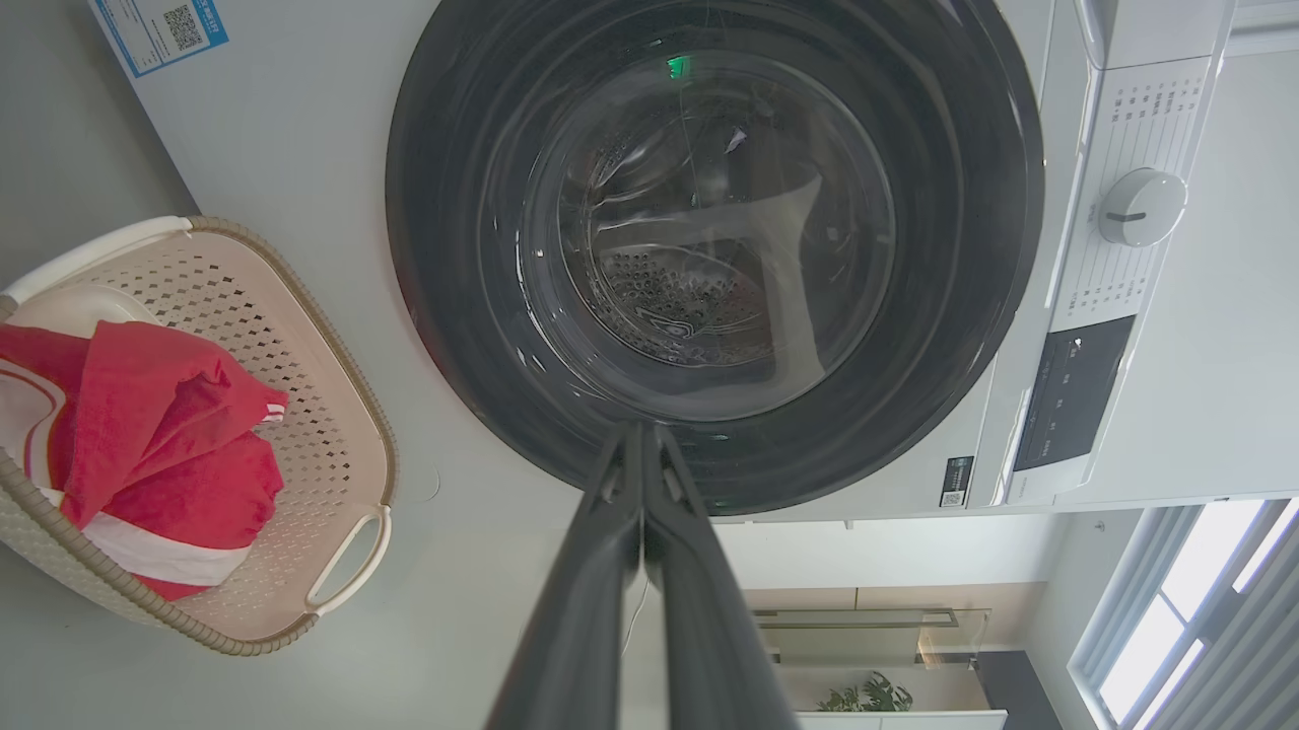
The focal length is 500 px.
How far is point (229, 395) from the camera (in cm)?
31.2
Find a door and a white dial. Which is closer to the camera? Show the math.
Door: pixel (458, 254), depth ≈ 37.2 cm
White dial: pixel (1141, 207), depth ≈ 30.4 cm
Depths: 30.4 < 37.2
Closer: white dial
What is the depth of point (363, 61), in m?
0.342
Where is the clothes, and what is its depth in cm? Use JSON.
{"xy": [162, 425], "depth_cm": 29.7}
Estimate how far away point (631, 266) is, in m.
0.441
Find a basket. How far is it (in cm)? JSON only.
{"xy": [336, 406], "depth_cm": 44.0}
